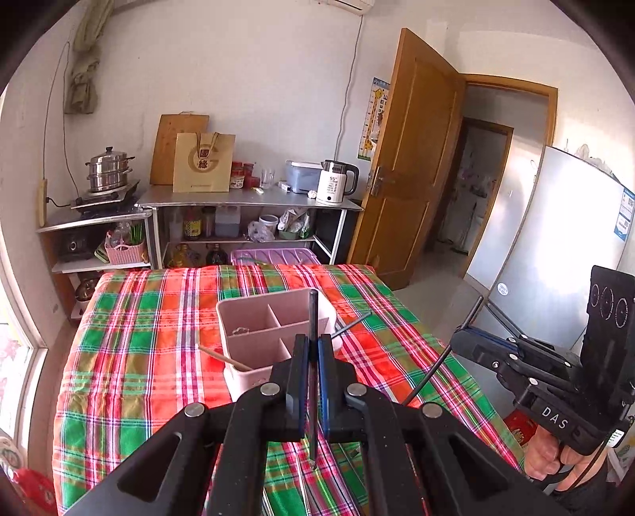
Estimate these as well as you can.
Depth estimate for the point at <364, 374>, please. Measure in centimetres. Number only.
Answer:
40.0
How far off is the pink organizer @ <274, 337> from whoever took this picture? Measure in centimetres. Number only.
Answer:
30.1
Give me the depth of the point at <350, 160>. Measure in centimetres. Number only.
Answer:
164.4
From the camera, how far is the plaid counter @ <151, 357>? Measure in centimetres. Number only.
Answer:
32.9
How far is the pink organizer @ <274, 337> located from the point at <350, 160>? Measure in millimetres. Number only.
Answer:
1673
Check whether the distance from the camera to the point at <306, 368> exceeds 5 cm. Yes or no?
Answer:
Yes.
